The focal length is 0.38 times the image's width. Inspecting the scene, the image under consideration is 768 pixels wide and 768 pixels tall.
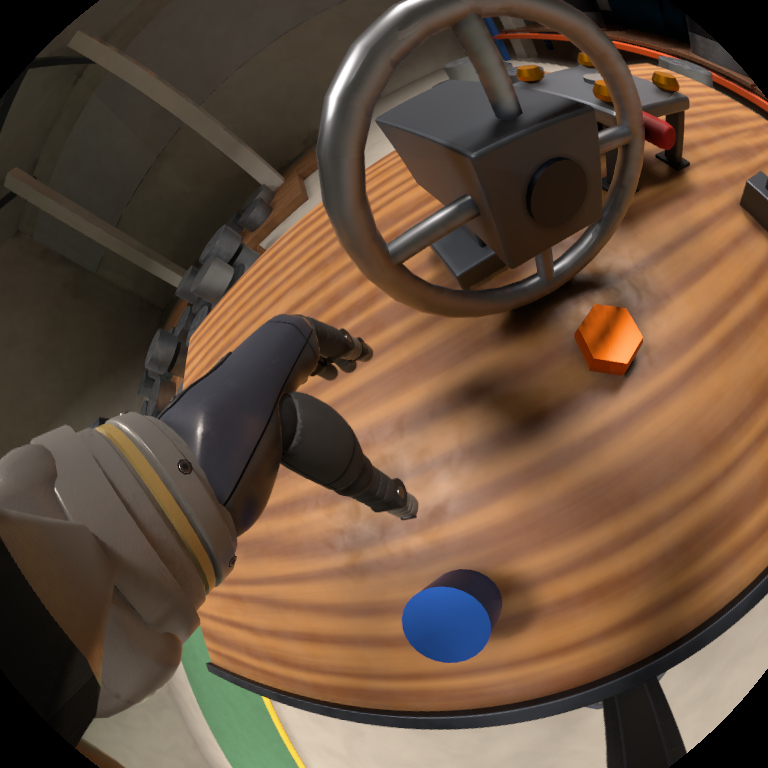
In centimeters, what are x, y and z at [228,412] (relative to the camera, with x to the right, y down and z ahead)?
(-4.4, 0.8, 7.3)

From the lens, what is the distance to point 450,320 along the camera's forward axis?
321 millimetres

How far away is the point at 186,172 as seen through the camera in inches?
142.84

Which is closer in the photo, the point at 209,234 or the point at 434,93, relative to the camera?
the point at 434,93

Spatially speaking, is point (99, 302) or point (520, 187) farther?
point (99, 302)

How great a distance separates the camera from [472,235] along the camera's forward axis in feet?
0.942

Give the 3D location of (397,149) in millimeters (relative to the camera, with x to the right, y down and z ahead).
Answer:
(14, -242, 228)

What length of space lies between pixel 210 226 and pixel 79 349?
12.744ft

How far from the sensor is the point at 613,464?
0.187 m

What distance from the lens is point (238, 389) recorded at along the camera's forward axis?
3.13 inches

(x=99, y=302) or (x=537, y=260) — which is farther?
(x=99, y=302)

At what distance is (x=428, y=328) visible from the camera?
1.095 ft

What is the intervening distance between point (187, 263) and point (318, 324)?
24.549 ft

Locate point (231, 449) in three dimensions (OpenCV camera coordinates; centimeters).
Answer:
(-4.1, 1.8, 6.9)

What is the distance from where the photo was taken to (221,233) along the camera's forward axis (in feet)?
6.891

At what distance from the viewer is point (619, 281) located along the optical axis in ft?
0.731

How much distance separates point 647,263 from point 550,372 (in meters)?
0.188

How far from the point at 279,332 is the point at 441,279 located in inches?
11.20

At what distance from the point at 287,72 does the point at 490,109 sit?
6200 mm

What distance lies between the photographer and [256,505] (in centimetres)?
7.5

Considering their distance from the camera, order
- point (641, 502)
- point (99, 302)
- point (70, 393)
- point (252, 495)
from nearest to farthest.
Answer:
point (252, 495)
point (641, 502)
point (70, 393)
point (99, 302)

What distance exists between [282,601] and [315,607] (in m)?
0.068

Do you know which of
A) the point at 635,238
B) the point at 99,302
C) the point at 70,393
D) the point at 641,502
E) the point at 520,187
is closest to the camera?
the point at 520,187
